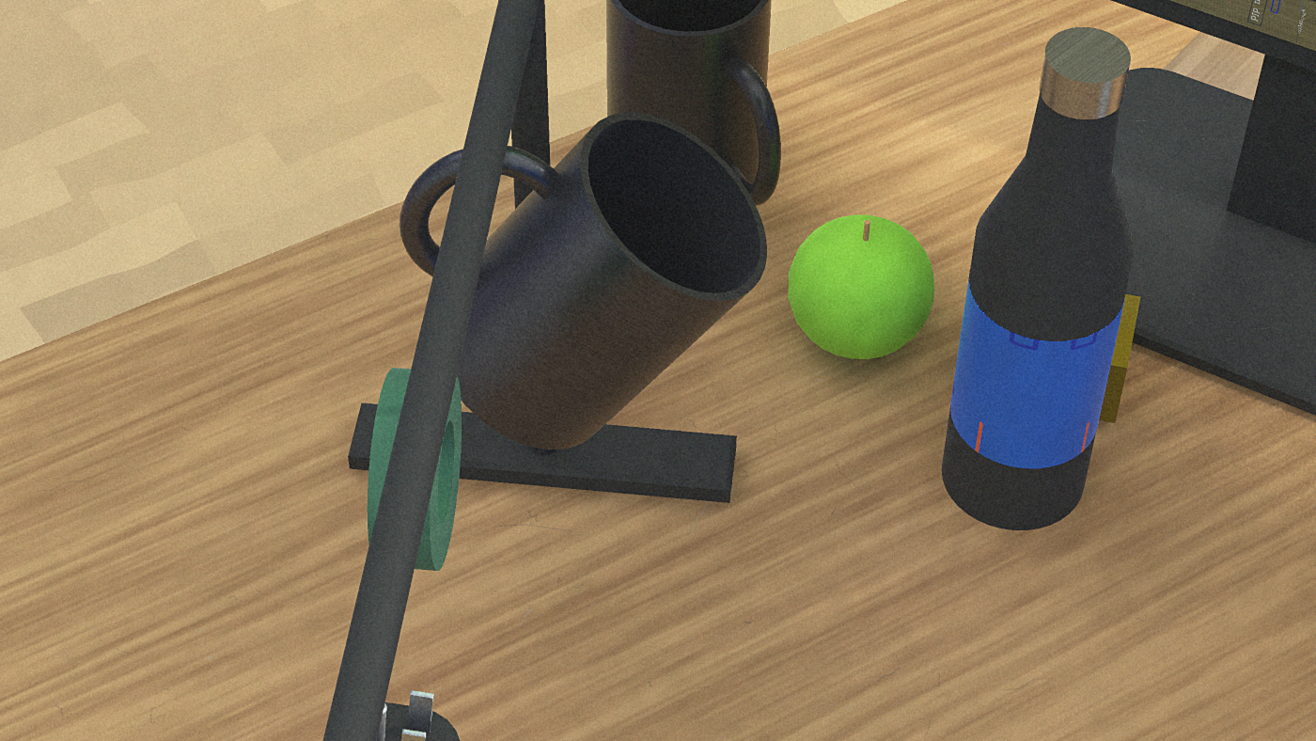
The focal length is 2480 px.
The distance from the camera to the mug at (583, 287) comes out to 82 centimeters.
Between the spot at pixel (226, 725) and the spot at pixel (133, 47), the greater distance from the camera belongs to the spot at pixel (133, 47).
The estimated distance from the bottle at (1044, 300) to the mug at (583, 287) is 20 centimeters.
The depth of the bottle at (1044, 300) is 92 centimeters.
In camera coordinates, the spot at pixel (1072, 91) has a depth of 87 centimeters.
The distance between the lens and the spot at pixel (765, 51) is 110 centimeters.
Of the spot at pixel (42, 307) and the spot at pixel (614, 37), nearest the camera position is the spot at pixel (614, 37).
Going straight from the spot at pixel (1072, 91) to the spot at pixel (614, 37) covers 28 centimeters.
